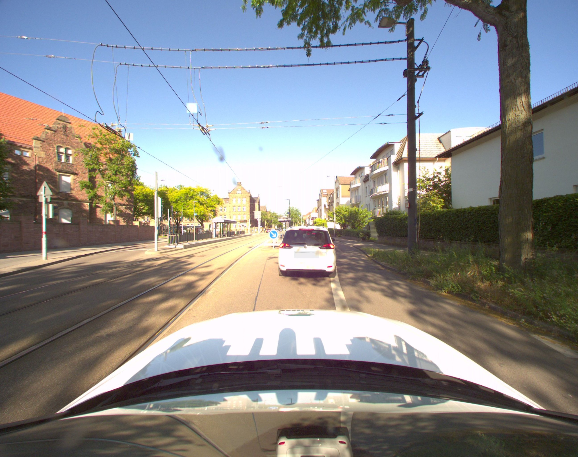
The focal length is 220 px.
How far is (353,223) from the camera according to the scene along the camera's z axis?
94.7 ft

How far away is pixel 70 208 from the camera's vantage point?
102 feet

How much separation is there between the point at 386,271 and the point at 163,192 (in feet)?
199

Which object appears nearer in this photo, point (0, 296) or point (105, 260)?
point (0, 296)

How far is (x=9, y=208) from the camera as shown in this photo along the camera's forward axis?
16.1m

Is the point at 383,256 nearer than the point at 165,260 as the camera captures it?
Yes

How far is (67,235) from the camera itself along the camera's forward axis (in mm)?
18773

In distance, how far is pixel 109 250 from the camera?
1714 cm

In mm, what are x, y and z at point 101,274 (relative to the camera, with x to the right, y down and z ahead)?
(-7121, 1728, 8025)

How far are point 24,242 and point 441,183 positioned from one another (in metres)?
33.0

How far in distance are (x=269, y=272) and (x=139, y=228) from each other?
30.8 m

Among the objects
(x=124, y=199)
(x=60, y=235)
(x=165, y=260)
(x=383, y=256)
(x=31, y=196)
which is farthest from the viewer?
(x=124, y=199)

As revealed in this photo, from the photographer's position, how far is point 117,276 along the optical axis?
7.54m

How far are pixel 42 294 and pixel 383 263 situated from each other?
10.8 meters

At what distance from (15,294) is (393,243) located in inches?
723

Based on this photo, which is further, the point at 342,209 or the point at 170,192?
the point at 170,192

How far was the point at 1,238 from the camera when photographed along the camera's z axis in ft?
45.8

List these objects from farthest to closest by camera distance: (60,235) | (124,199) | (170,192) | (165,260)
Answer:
1. (170,192)
2. (124,199)
3. (60,235)
4. (165,260)

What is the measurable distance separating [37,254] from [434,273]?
2153cm

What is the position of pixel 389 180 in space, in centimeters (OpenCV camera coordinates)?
(1132, -543, 2539)

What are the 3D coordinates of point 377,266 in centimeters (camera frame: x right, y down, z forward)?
(349, 161, 895)

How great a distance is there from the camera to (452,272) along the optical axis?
5508 millimetres

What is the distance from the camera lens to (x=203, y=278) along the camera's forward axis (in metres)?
6.95
